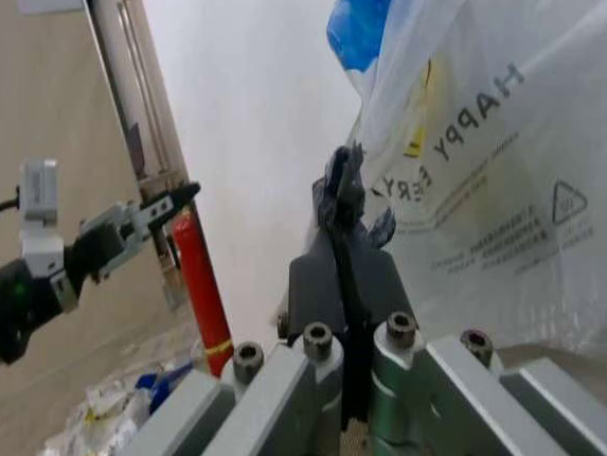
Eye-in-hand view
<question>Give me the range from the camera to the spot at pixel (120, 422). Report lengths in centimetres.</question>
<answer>About 105.0 centimetres from the camera.</answer>
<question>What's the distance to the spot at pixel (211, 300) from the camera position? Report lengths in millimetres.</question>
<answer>1112 millimetres from the camera.</answer>
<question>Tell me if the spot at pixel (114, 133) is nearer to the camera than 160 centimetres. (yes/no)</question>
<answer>no</answer>
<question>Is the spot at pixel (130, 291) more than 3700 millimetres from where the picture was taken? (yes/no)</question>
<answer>no</answer>
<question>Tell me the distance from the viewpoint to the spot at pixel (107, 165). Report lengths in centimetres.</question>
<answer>It's 197.4 centimetres away.</answer>
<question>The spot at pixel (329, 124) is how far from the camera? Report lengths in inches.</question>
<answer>Depth: 25.0 inches.</answer>
